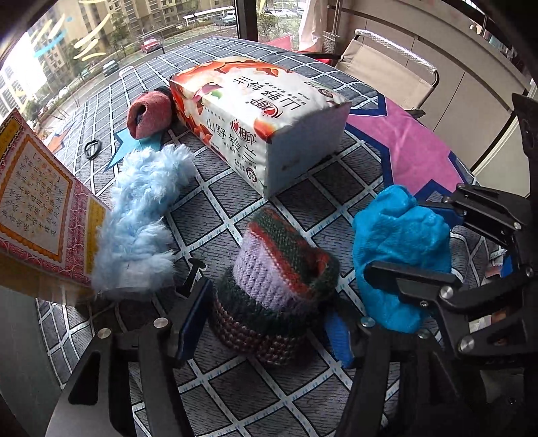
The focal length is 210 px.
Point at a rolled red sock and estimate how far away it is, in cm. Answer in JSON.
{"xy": [147, 114], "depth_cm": 15.6}
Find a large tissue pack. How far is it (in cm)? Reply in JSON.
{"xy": [259, 117], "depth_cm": 10.9}
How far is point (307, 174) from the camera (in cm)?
17.0
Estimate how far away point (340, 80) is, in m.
0.224
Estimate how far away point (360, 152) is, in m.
0.179
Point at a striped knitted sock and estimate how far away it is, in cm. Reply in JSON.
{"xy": [275, 285], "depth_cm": 8.9}
